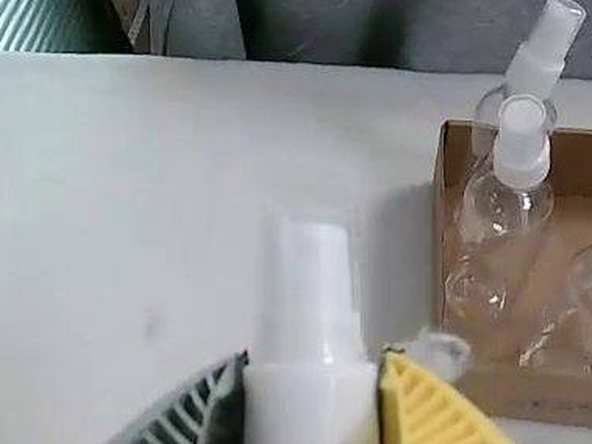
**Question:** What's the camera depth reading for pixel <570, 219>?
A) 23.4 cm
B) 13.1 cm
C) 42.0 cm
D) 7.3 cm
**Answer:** C

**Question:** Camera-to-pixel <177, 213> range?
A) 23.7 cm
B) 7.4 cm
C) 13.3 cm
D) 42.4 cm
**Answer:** D

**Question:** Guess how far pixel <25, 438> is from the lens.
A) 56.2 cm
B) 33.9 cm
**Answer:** B

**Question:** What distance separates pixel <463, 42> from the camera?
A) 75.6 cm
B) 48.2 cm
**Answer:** B

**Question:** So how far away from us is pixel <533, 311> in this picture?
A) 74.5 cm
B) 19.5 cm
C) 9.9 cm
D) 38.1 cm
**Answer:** D

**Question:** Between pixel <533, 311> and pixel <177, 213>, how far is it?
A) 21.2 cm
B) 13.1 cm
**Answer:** A

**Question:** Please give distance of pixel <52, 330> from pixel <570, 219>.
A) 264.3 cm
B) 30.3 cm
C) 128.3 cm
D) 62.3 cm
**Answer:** B

